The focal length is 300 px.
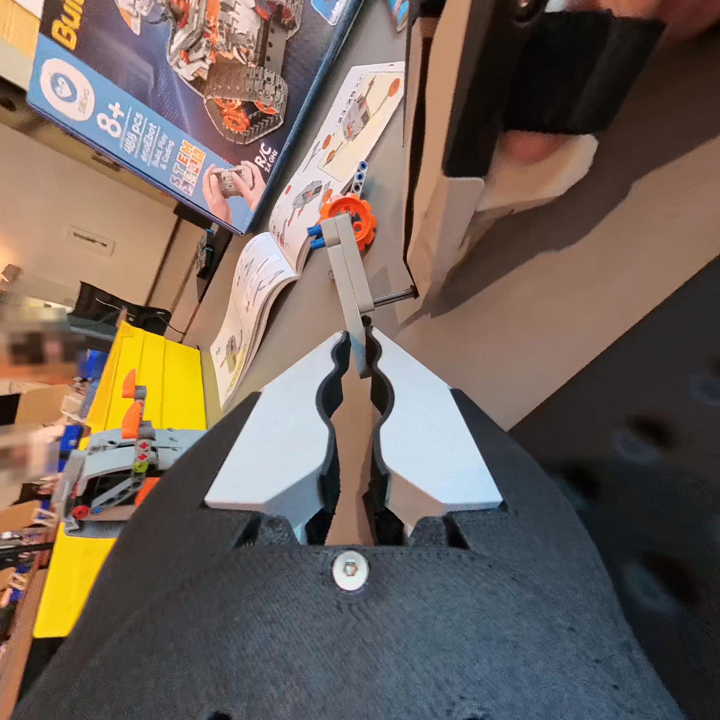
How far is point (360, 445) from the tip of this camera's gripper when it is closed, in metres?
0.070

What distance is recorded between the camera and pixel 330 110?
12.50 inches

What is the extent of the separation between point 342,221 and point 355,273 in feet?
0.096

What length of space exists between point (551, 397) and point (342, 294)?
9.9 cm

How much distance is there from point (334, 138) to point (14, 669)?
1.634 meters

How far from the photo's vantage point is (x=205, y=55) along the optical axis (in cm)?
29.1

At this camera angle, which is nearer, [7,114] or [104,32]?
[104,32]

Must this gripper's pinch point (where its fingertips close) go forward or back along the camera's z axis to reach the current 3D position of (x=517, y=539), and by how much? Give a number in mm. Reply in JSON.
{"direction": "back", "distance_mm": 95}

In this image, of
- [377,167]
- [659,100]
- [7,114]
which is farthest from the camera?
[7,114]

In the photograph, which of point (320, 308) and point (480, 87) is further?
point (320, 308)

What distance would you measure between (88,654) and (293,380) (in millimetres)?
69

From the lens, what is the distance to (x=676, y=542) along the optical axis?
7.0 cm

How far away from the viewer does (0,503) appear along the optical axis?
16.204ft

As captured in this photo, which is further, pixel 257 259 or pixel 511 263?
pixel 257 259

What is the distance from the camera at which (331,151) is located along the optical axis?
0.292 meters

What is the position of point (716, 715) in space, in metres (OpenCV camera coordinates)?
(0.072, 0.071, 0.061)

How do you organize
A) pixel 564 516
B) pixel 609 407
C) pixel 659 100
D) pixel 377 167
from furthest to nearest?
pixel 377 167 → pixel 659 100 → pixel 609 407 → pixel 564 516

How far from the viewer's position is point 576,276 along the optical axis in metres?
0.116

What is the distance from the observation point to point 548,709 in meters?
0.037

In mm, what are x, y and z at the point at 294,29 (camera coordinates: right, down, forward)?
(-63, -316, 289)

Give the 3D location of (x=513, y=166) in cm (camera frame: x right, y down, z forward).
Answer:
(5.3, -6.6, 10.4)

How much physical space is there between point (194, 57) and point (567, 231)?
1.250 feet

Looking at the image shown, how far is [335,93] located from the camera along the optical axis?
321mm

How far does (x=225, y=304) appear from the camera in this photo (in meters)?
0.433

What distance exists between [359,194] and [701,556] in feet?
0.791

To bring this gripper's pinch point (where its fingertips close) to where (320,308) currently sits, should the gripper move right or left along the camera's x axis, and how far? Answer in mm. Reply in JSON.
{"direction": "left", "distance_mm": 32}

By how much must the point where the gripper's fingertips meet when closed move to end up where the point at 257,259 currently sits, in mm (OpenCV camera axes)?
(-111, -95, 175)
